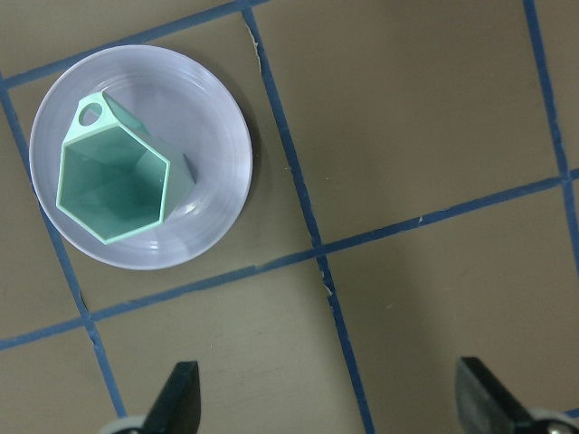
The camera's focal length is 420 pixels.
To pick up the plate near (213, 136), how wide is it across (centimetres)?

Approximately 20.1cm

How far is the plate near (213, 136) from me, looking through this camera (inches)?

Approximately 15.5in

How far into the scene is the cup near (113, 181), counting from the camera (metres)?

Approximately 0.369m

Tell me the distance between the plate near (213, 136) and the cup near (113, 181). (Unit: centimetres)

Approximately 9.7cm

